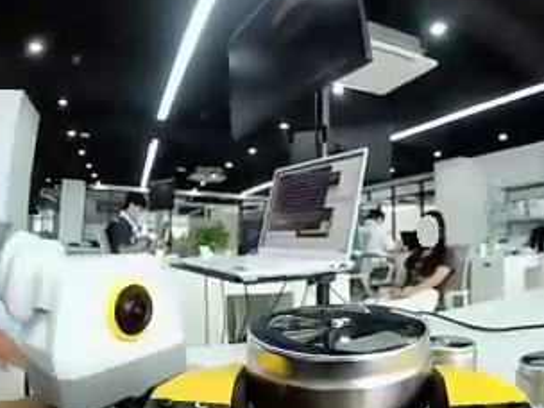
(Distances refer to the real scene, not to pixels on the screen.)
Prompt: how far pixel x=426, y=405 from pixel x=541, y=6
Response: 3.65 m.

Prompt: Which of pixel x=246, y=203 or pixel x=514, y=190 is the shorter distance from the camera?
Response: Pixel x=514, y=190.

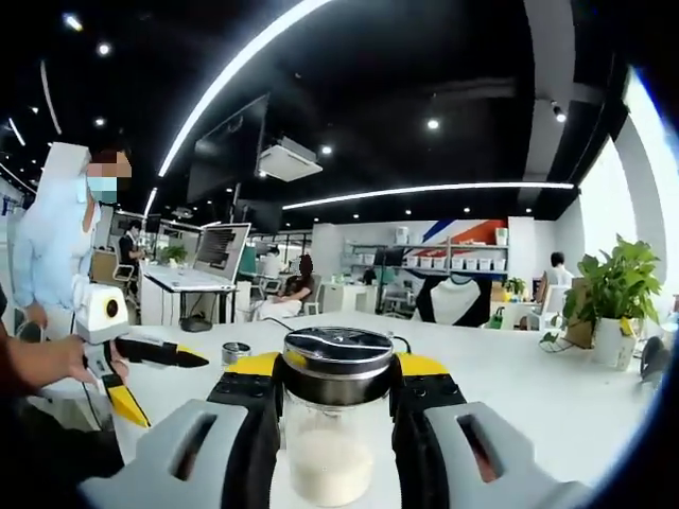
Prompt: how far pixel x=420, y=332 from pixel x=282, y=303
Response: 1.71 m.

Prompt: Which of pixel x=282, y=303 or pixel x=420, y=332 is the shorter distance from the camera?
Response: Pixel x=420, y=332.

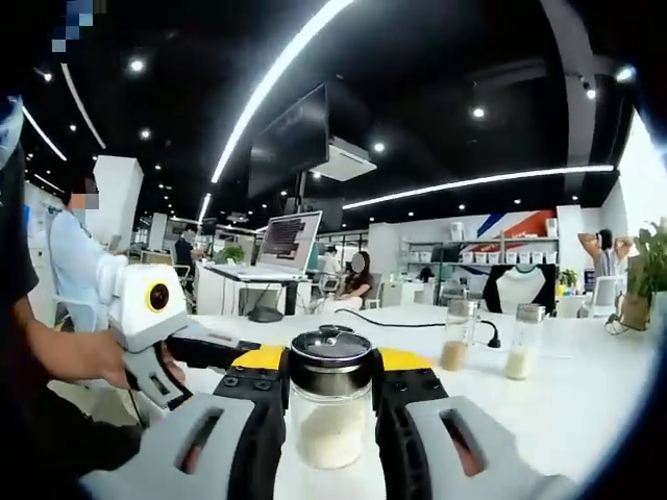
Prompt: how far pixel x=417, y=125 from pixel x=405, y=147
Response: 0.59 m.

Prompt: Which of pixel x=351, y=293 or pixel x=405, y=147 is the shorter distance from the camera?
Response: Pixel x=351, y=293.

